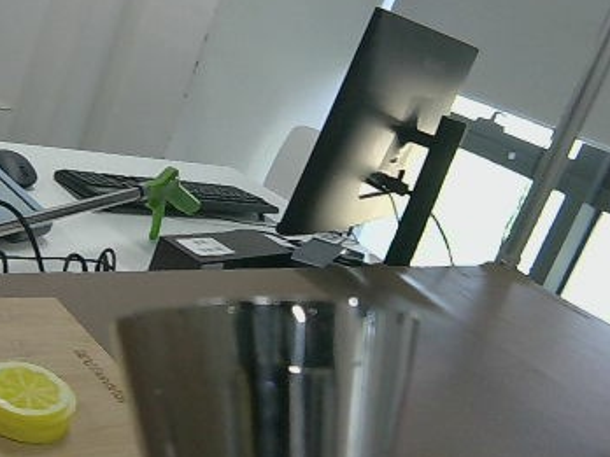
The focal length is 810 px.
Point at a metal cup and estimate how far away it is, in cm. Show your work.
Position in the image: (269, 396)
Opposite edges: (141, 438), (393, 438)
Apparent span = 393 - 141 = 252 px
Physical span: about 4.6 cm
Depth = focal length * physical span / apparent span = 810 * 4.6 / 252 = 14.8 cm
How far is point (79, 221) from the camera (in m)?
1.256
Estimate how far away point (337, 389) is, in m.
0.142
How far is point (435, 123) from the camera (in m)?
1.336
